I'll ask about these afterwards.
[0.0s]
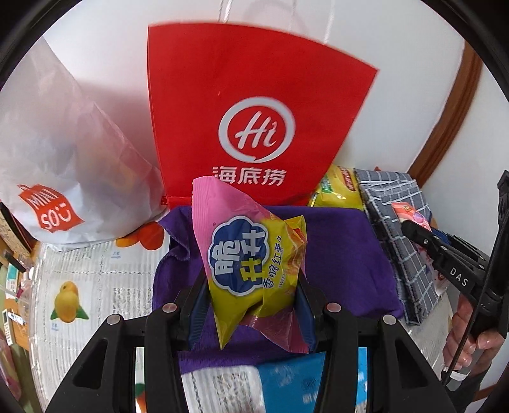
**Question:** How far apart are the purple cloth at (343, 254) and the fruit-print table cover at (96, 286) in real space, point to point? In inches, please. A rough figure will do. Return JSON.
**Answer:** {"result_in": 15}

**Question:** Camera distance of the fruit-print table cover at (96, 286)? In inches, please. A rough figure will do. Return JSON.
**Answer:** {"result_in": 8}

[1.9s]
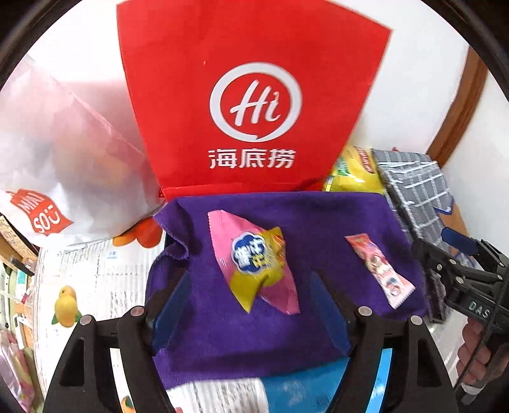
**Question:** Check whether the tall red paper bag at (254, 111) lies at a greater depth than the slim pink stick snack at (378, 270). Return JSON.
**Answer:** {"result": false}

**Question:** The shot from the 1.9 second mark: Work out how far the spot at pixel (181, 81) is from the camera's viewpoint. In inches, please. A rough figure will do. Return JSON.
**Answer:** {"result_in": 5}

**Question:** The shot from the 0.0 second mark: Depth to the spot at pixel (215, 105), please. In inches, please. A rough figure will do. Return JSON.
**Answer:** {"result_in": 6}

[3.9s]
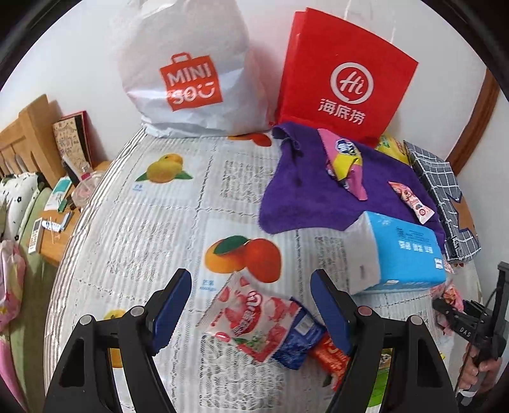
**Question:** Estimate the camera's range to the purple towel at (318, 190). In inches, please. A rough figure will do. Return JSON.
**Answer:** {"result_in": 11}

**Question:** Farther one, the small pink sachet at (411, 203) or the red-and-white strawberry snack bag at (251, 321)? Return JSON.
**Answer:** {"result": "small pink sachet"}

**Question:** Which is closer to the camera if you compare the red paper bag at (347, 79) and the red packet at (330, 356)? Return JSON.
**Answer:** {"result": "red packet"}

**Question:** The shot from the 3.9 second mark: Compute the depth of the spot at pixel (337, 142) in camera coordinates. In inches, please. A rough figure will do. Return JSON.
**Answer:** {"result_in": 11}

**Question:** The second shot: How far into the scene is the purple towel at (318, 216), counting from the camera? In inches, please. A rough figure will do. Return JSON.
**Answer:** {"result_in": 11}

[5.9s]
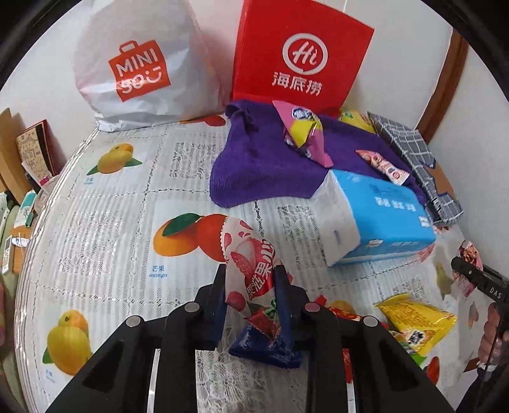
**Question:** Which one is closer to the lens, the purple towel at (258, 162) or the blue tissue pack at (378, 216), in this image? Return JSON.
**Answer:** {"result": "blue tissue pack"}

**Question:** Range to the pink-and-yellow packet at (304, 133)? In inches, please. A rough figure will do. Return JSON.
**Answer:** {"result_in": 10}

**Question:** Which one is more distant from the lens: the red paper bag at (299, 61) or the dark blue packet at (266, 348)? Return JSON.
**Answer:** {"result": "red paper bag"}

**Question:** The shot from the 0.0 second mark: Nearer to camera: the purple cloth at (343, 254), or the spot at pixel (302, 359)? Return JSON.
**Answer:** {"result": "spot at pixel (302, 359)"}

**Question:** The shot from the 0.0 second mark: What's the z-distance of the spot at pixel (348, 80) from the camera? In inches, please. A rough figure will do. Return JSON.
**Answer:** {"result_in": 6}

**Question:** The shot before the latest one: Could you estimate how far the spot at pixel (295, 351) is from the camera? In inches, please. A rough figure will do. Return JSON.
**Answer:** {"result_in": 6}

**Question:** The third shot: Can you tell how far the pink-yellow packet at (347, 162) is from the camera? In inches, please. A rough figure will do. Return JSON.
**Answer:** {"result_in": 10}

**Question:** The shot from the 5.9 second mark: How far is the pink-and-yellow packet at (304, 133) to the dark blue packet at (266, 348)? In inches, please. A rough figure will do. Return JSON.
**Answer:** {"result_in": 10}

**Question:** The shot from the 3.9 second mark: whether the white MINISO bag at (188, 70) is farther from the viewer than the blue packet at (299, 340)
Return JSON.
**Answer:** {"result": true}

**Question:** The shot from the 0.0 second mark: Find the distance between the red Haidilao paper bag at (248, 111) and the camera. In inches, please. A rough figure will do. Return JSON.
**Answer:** {"result_in": 7}

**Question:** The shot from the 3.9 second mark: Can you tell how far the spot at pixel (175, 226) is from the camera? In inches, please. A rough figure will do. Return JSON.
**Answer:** {"result_in": 9}

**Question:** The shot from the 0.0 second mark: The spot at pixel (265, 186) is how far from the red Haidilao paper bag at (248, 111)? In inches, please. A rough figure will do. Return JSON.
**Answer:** {"result_in": 4}

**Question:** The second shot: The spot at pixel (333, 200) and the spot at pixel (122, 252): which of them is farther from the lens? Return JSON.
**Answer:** {"result": "spot at pixel (333, 200)"}

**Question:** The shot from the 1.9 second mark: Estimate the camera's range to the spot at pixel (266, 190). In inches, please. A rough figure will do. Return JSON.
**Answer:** {"result_in": 10}

